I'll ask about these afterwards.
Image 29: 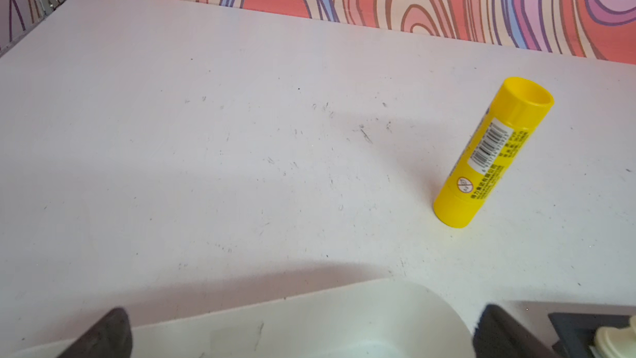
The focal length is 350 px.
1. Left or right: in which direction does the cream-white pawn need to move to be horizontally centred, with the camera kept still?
Left
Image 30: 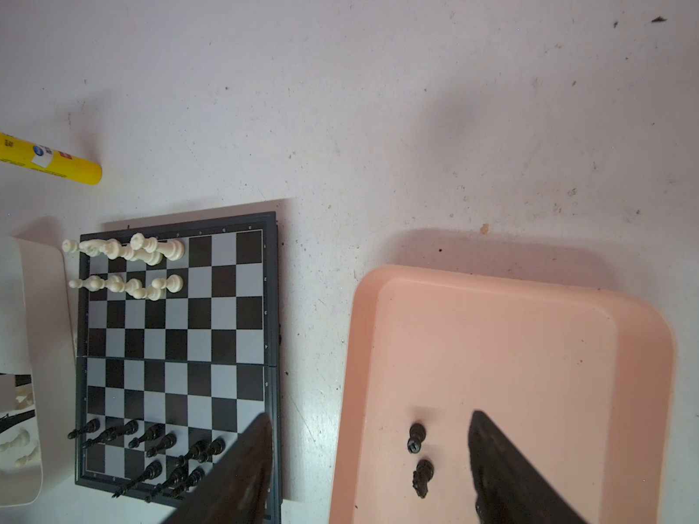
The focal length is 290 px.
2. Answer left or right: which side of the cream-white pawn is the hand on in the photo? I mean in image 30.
Right
